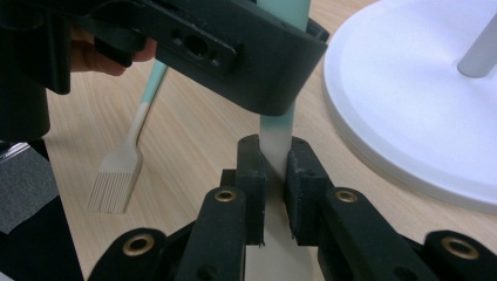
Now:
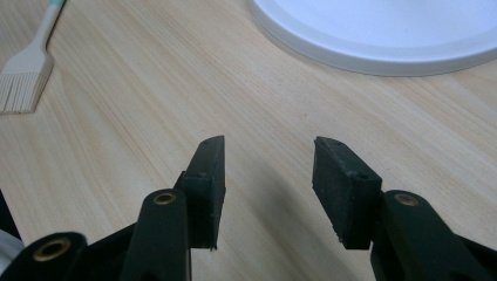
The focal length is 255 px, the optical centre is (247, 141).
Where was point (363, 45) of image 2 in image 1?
[469, 177]
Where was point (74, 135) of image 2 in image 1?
hidden
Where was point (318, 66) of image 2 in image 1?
[415, 190]
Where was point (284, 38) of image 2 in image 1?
[376, 158]
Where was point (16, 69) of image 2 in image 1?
[111, 168]
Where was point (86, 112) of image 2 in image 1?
[175, 220]
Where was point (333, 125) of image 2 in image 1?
hidden
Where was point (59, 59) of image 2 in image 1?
[147, 157]
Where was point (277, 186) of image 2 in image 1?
out of view
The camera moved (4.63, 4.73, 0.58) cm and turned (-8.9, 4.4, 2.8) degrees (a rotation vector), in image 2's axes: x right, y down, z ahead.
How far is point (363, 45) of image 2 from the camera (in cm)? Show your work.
Match in image 1: (469, 177)
Lens distortion: small
Corrected for the turn = (469, 177) rotated by (8.9, -4.4, -2.8) degrees = (436, 127)
Disparity in y = 127 - 45 = 82 px
Pixels from centre = 127 - 141 = -14 px
Depth = (focal length * move down - pixels from centre * move ahead) / disparity = (255 * 4.73 - (-14) * 0.58) / 82 = (1206.15 - (-8.12)) / 82 = 1214.27 / 82 = 14.8 cm
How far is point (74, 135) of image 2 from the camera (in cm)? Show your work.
Match in image 1: hidden, so can't triangulate
Estimated depth ≈ 16.0 cm
